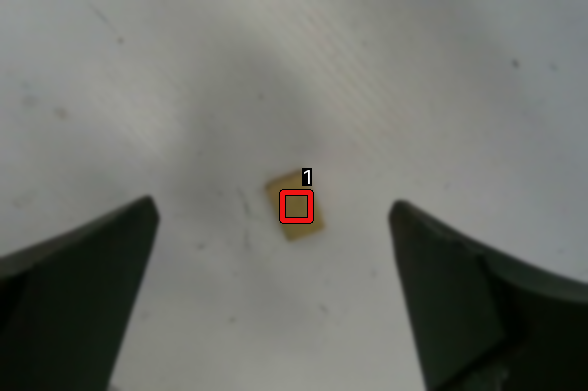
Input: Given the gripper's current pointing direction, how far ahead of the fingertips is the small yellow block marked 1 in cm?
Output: Something like 3.5 centimetres.
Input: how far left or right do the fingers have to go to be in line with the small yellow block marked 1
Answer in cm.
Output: I'd say 0.9 centimetres right.
